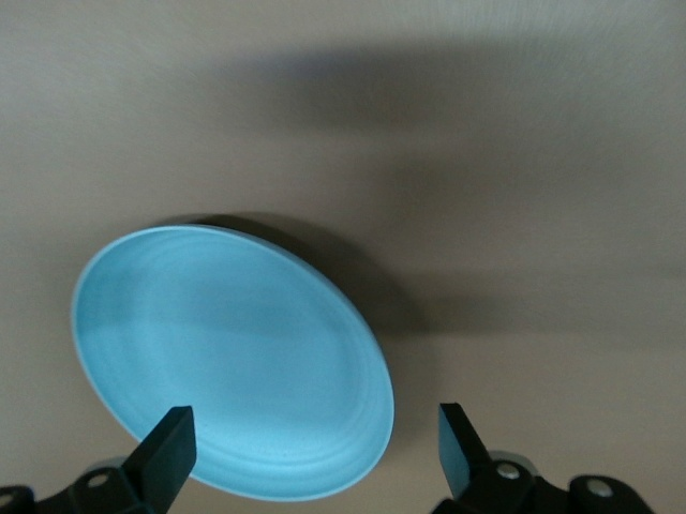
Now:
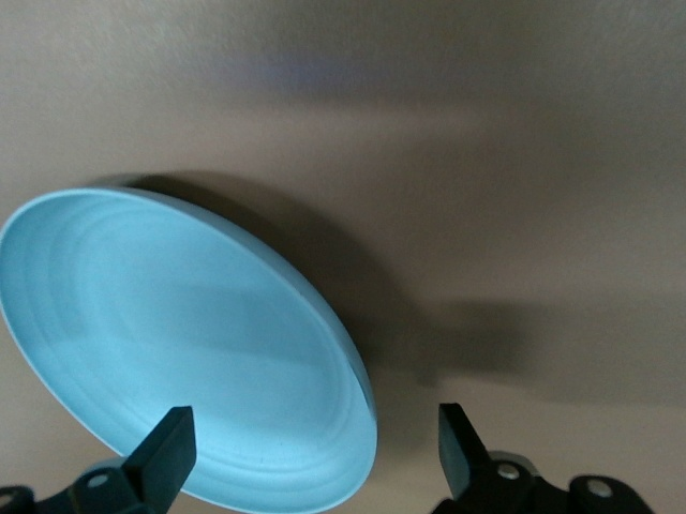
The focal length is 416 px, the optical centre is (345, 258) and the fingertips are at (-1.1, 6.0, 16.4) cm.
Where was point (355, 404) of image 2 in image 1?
[371, 395]
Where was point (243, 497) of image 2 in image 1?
[267, 487]
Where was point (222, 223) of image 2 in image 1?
[266, 242]
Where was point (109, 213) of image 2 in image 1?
[177, 243]
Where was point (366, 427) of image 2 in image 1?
[381, 413]
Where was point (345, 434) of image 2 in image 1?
[362, 422]
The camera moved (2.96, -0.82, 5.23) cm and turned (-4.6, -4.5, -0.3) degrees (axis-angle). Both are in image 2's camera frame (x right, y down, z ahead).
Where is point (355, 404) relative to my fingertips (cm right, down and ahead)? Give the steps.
Same point in image 1: (371, 395)
Lens distortion: small
Corrected for the turn = (371, 395) rotated by (4.6, 4.5, 0.3) degrees = (402, 360)
Disparity in x = 402 - 355 = 47 px
Pixels from centre = 402 - 345 = 57 px
Depth = (focal length * move right - pixels from centre * move ahead) / disparity = (416 * 2.96 - 57 * 5.23) / 47 = (1231.36 - 298.11) / 47 = 933.25 / 47 = 19.9 cm
Right of the camera = (x - centre x) * depth / focal length = (355 - 345) * 19.9 / 416 = 0.5 cm
Down from the camera = (y - centre y) * depth / focal length = (404 - 258) * 19.9 / 416 = 7.0 cm
From the fingertips = (right, down, depth) - fingertips = (0.5, 7.0, 19.9) - (-1.1, 6.0, 16.4) = (1.6, 1.0, 3.5) cm
Would closing now pinch that exact spot? no
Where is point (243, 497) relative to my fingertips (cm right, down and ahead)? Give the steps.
Same point in image 1: (267, 487)
Lens distortion: small
Corrected for the turn = (267, 487) rotated by (4.6, 4.5, 0.3) degrees = (302, 443)
Disparity in x = 302 - 243 = 59 px
Pixels from centre = 302 - 345 = -43 px
Depth = (focal length * move right - pixels from centre * move ahead) / disparity = (416 * 2.96 - (-43) * 5.23) / 59 = (1231.36 - (-224.89)) / 59 = 1456.25 / 59 = 24.7 cm
Right of the camera: about -6.1 cm
Down from the camera: about 14.4 cm
From the fingertips = (right, down, depth) - fingertips = (-6.1, 14.4, 24.7) - (-1.1, 6.0, 16.4) = (-5.0, 8.4, 8.3) cm
Would closing now pinch that exact spot? no
